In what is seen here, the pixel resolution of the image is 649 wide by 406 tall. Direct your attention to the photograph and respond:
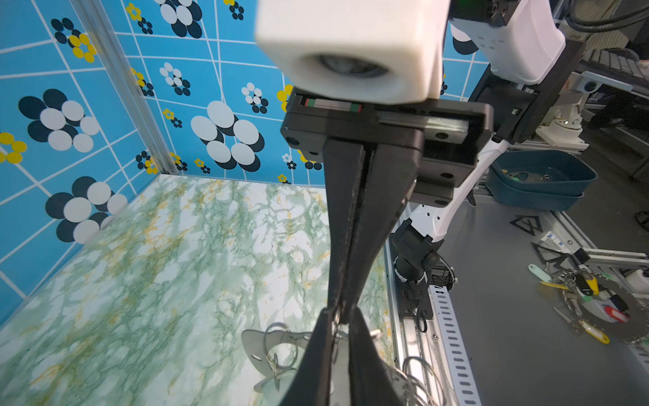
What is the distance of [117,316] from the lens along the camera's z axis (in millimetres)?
470

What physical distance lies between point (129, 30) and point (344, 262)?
869mm

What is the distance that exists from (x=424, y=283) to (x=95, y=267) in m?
0.781

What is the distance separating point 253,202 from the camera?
0.724 meters

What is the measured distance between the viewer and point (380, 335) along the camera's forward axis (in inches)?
18.39

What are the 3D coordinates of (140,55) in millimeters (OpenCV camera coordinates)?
(-564, -351, 641)

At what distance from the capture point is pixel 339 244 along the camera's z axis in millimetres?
114

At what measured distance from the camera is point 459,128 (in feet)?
0.399

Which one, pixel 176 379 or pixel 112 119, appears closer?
pixel 176 379

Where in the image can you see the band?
(256, 346)

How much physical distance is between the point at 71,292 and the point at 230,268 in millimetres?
332

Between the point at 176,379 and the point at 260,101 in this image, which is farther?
the point at 260,101

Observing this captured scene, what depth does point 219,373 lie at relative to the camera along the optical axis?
0.418 metres

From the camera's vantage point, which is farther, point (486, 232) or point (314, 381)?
point (486, 232)

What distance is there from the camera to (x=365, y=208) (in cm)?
12.0

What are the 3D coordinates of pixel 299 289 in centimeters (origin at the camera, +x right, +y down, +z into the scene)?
(-9.1, 22.5, 53.7)

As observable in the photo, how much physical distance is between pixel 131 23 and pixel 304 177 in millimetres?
604

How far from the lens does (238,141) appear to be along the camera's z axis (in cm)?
75.7

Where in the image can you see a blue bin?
(541,179)
